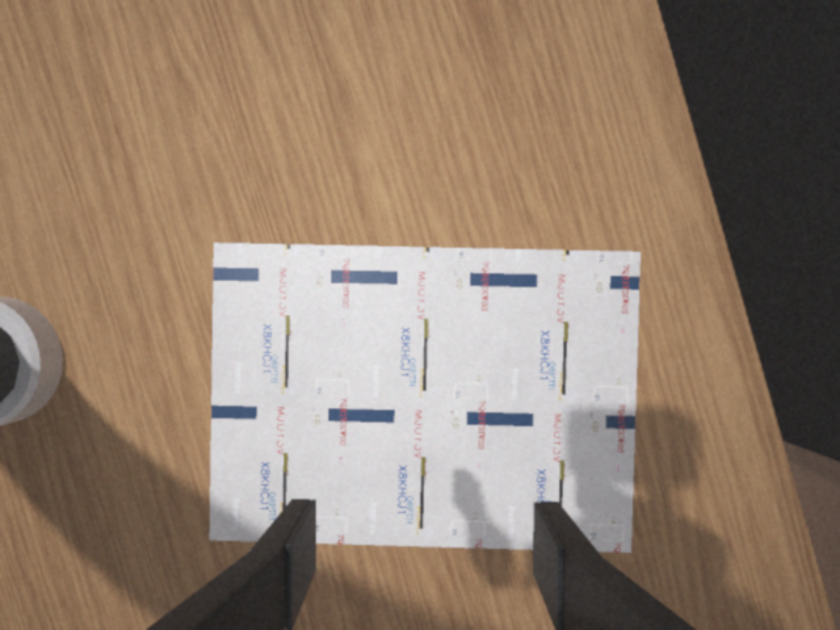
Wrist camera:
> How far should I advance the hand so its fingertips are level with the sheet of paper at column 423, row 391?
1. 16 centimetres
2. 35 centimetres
1.
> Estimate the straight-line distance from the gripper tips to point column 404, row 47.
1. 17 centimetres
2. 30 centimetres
2.
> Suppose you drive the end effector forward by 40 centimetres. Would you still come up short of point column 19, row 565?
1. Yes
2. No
2.
